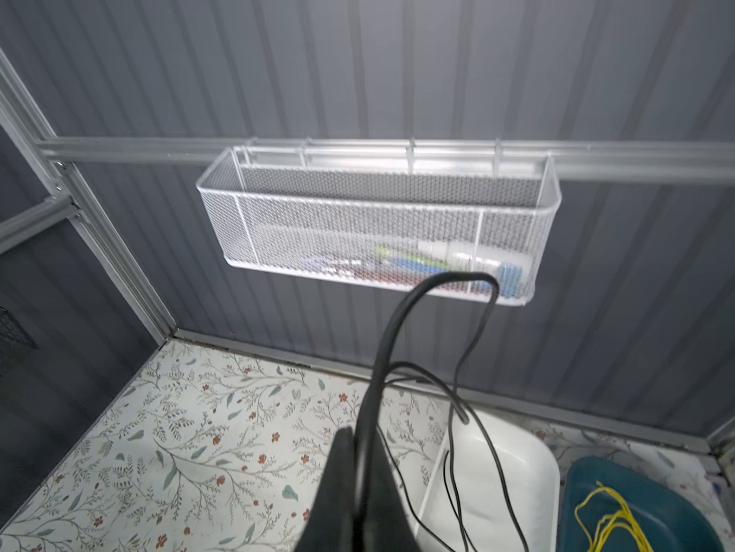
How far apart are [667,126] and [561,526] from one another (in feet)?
1.542

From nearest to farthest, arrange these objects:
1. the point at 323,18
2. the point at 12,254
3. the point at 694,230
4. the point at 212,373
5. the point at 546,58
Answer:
the point at 546,58, the point at 323,18, the point at 694,230, the point at 12,254, the point at 212,373

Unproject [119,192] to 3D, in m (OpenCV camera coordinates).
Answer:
(-0.482, -0.152, 0.589)

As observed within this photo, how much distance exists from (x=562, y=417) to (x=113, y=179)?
3.099 ft

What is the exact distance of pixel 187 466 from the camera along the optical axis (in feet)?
1.892

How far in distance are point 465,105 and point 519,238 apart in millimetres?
158

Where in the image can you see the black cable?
[393,329]

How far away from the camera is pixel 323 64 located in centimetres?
35.8

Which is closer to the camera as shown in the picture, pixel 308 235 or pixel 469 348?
pixel 308 235

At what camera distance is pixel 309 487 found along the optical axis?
53.8 centimetres

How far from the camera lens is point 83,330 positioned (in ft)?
2.159

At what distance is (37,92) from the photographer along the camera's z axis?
0.496 m

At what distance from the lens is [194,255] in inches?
25.39

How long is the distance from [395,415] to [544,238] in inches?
17.61

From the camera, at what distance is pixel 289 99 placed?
39.3 centimetres

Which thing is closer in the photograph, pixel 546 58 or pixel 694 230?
pixel 546 58

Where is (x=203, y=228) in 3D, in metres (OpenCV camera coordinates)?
(-0.315, -0.086, 0.589)

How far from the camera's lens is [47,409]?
612 mm
